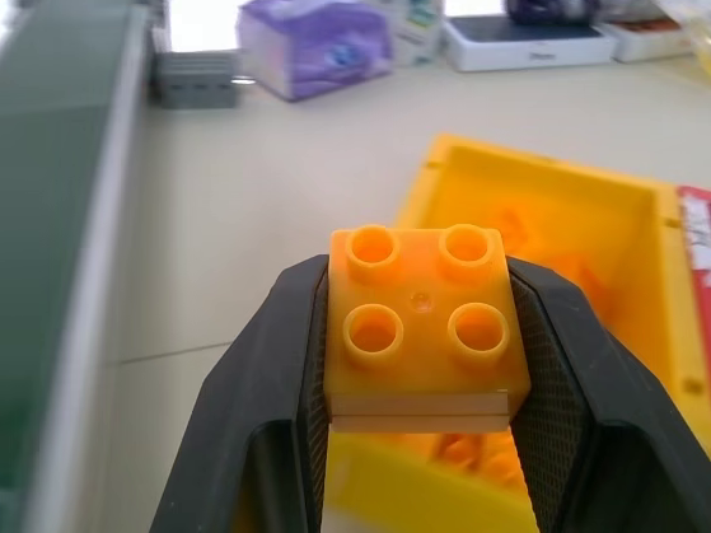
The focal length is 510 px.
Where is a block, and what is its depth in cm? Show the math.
Pixel: (421, 328)
Endpoints: (427, 229), (427, 433)
Size in pixels = 433 - 229 = 204 px
Actual size ≈ 3.6 cm
Depth = focal length * actual size / size in pixels = 510 * 3.6 / 204 = 9.0 cm
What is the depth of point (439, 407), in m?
0.080
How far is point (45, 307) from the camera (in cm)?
17.7
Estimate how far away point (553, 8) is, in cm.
55.2
